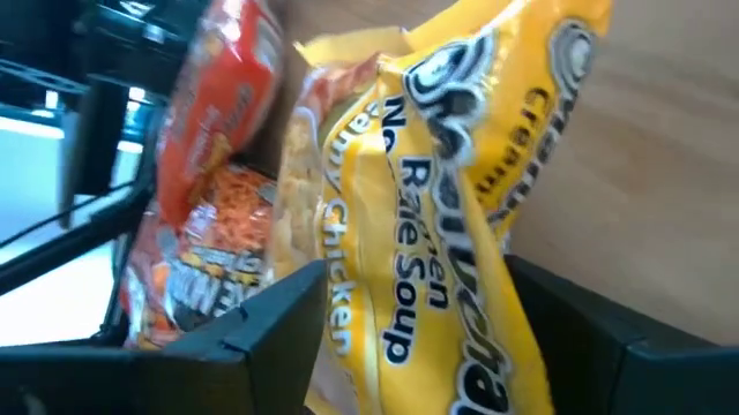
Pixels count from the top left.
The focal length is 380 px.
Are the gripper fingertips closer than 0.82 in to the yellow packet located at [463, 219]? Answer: Nope
